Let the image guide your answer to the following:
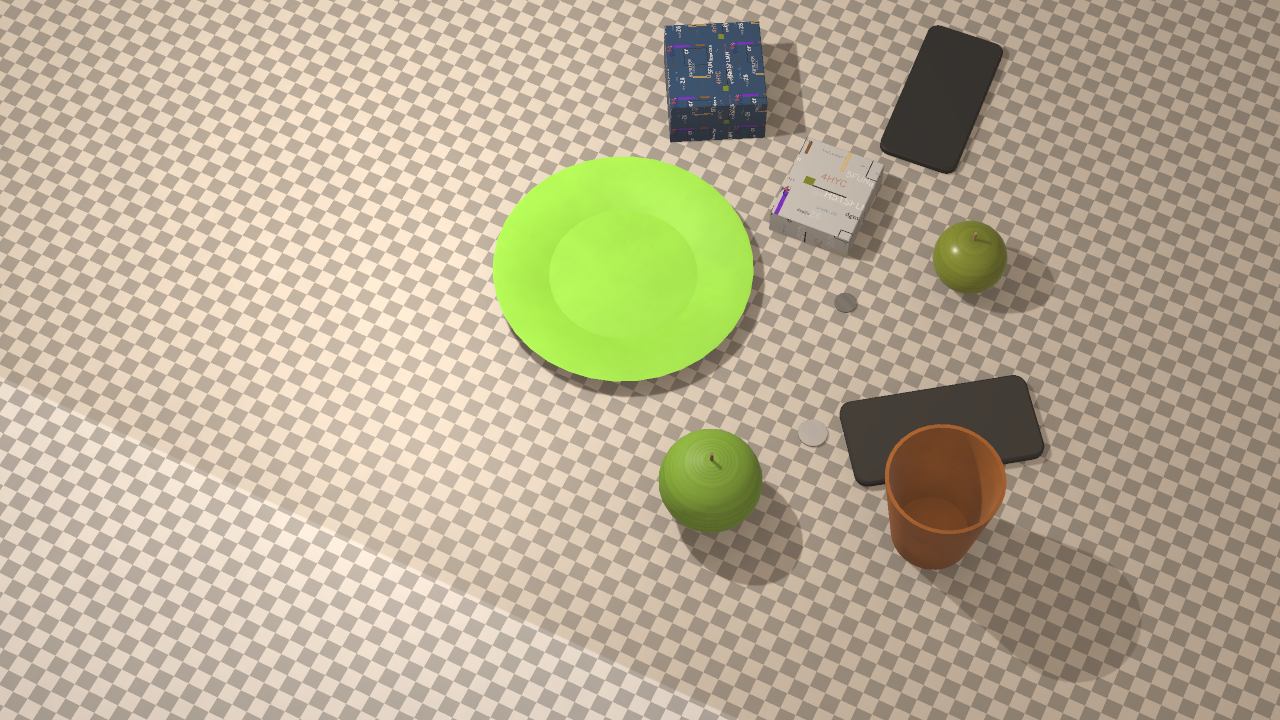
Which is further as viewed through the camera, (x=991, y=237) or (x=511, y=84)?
(x=511, y=84)

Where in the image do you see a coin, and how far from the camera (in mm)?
(845, 302), 1927 mm

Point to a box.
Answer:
(826, 197)

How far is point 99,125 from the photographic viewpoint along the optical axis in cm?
201.6

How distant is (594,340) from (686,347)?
0.252 ft

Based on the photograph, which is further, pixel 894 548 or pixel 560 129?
pixel 560 129

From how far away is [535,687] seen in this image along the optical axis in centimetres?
177.0

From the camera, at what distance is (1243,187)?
6.503 feet

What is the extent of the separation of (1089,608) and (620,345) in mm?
434

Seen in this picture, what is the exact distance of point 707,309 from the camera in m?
1.915

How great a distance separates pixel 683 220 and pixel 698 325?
105 millimetres

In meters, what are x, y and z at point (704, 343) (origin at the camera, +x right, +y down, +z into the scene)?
(0.053, -0.014, 1.894)

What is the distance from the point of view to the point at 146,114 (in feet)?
6.630

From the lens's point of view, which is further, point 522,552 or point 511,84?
point 511,84

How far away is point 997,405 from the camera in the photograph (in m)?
1.874

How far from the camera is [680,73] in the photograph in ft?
6.479

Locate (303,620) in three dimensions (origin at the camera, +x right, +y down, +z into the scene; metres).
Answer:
(-0.263, 0.203, 1.796)

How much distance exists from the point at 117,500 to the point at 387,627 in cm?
24.8

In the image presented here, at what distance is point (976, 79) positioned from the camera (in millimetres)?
2026
